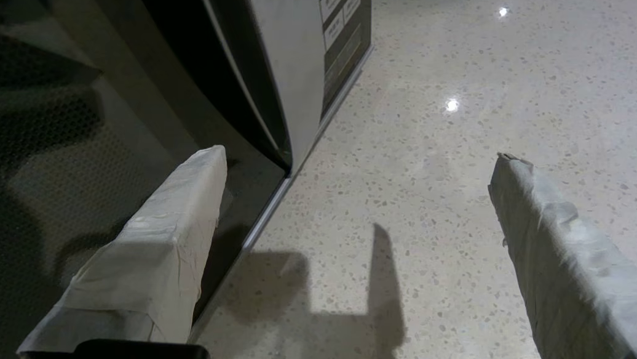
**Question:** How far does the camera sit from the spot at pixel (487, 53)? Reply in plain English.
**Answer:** It's roughly 31.2 centimeters from the lens.

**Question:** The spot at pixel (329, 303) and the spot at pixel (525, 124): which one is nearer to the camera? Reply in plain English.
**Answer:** The spot at pixel (329, 303) sits closer.

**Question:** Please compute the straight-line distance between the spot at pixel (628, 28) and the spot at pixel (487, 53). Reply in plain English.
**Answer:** roughly 11.8 centimeters

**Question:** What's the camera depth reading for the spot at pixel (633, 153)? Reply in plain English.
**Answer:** Maybe 26.2 centimeters.

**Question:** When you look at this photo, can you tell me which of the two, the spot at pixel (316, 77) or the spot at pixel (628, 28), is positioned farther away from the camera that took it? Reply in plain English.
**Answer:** The spot at pixel (628, 28) sits farther back.

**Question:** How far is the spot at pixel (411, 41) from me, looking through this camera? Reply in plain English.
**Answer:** 32.7 centimeters, roughly.

